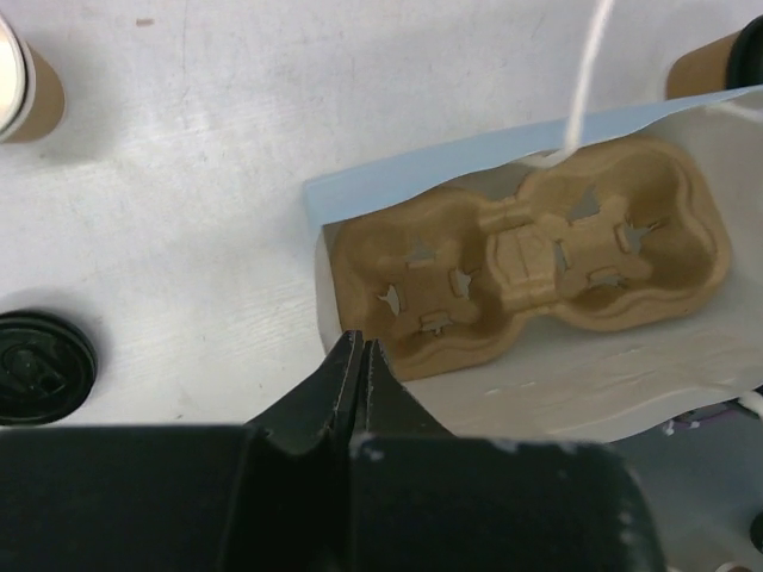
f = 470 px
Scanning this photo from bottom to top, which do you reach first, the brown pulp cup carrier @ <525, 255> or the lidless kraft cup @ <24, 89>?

the brown pulp cup carrier

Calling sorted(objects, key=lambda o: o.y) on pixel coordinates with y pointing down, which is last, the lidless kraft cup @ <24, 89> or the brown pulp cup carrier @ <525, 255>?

the brown pulp cup carrier

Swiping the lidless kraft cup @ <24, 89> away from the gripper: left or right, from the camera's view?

left

